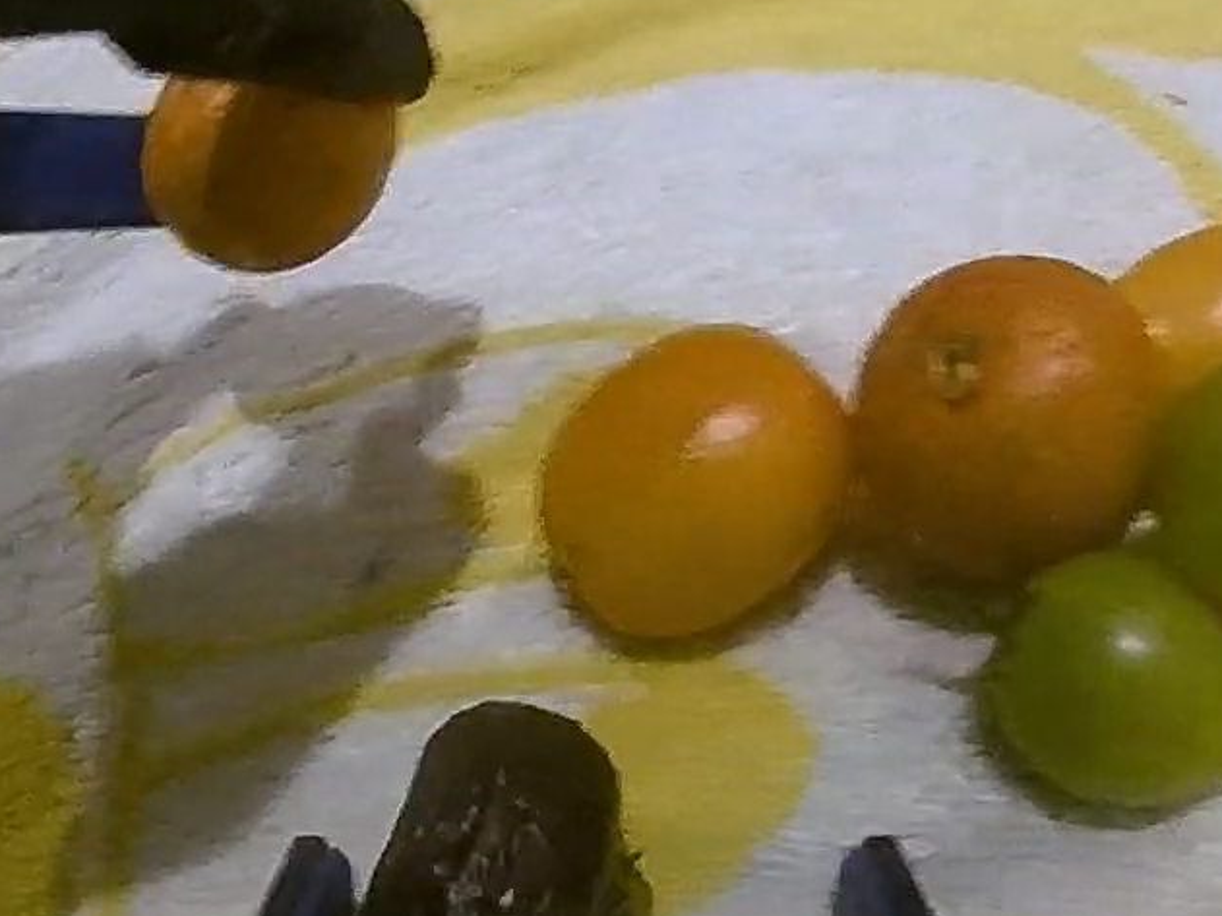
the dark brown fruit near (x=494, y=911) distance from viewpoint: 11 centimeters.
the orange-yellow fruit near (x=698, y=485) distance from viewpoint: 14 centimeters.
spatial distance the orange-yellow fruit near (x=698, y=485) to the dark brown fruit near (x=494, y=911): 6 centimeters.
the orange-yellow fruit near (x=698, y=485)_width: 4 centimeters.
